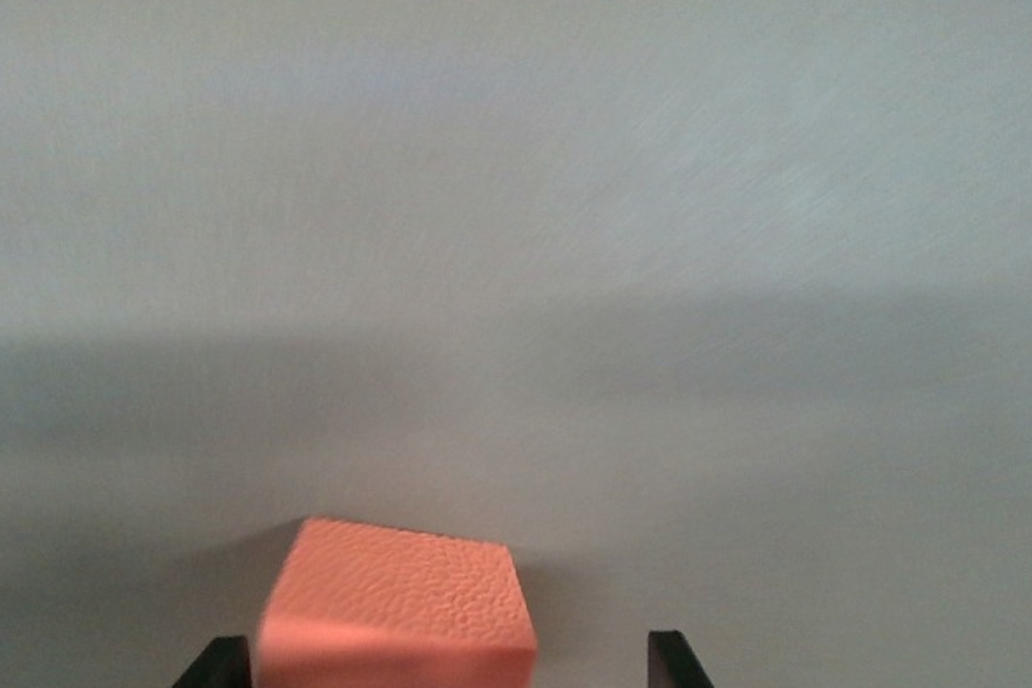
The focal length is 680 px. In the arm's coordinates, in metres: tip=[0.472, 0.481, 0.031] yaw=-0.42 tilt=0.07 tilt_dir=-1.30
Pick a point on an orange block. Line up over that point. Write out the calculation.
Orange block: pixel (400, 662)
Where the gripper would land: (453, 641)
Gap right in the picture ≈ -0.011 m
Gap up in the picture ≈ 0.004 m
Picture right, in the arm's axes = (cos(yaw), sin(yaw)) = (cos(-0.42), sin(-0.42)) = (0.913, -0.408)
Picture up, in the arm's axes = (-sin(yaw), cos(yaw)) = (0.408, 0.913)
Move = gap right × picture right + gap up × picture up = -0.011 × (0.913, -0.408) + 0.004 × (0.408, 0.913) = (-0.008, 0.008) m
New position = tip + move = (0.472, 0.481) + (-0.008, 0.008) = (0.464, 0.489) m
Length of the move = √((-0.008)² + 0.008²) = 0.011 m
Lined up before moving (within 0.02 m)? 0.011 < 0.02, so yes
